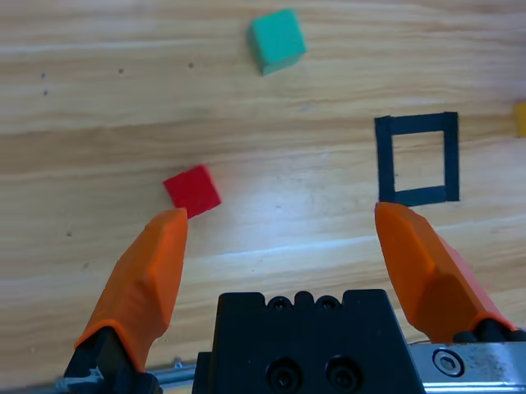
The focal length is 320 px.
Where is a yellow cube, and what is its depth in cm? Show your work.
Pixel: (520, 119)
Opposite edges: (519, 102), (519, 137)
Span in the image = 137 - 102 = 35 px
Physical span: about 4.1 cm
Depth = focal length * physical span / span in the image = 320 * 4.1 / 35 = 37.5 cm
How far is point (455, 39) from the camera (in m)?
0.354
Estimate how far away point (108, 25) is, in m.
0.303
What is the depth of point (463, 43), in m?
0.356
